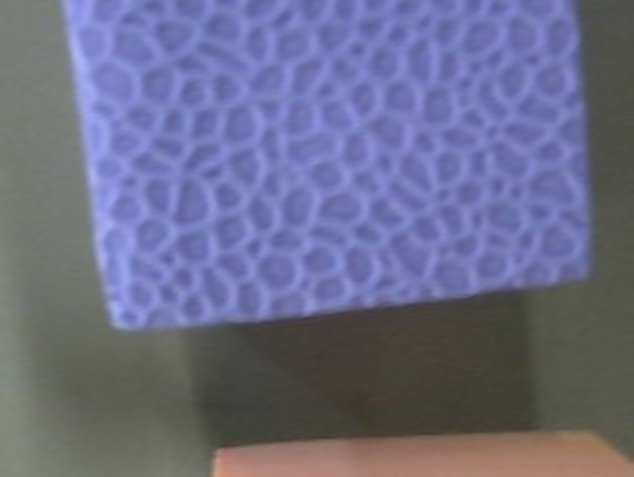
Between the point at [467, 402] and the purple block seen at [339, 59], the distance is 89 mm.
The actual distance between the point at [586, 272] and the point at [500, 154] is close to 17 mm.
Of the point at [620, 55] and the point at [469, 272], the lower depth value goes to the point at [469, 272].
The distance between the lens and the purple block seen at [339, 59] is 114 mm.
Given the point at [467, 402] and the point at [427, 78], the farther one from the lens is the point at [467, 402].
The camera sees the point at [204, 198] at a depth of 114 mm.
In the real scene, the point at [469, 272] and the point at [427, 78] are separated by 23 mm, point to point.
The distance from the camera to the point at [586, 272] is 116 mm.
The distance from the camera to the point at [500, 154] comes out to 115 mm.
